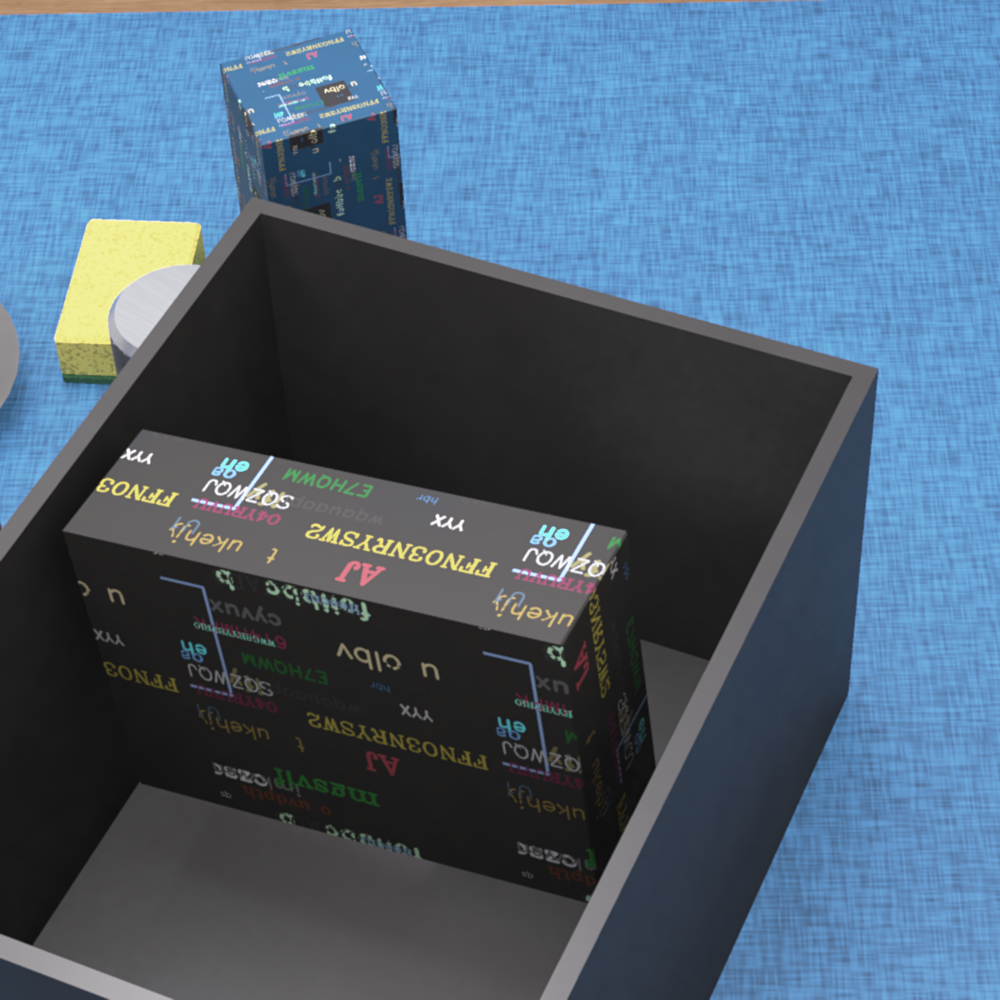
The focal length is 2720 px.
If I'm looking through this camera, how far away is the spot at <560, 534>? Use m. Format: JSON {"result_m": 1.07}
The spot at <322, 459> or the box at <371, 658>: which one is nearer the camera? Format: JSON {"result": "box at <371, 658>"}
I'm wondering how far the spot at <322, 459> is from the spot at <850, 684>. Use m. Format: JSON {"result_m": 0.28}
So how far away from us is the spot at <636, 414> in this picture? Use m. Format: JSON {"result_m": 1.23}
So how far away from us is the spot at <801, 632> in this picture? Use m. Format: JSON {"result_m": 1.16}
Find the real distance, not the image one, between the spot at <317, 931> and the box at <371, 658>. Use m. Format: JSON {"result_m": 0.20}
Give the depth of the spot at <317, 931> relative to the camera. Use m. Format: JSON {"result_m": 1.23}
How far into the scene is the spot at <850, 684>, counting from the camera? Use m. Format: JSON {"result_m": 1.32}
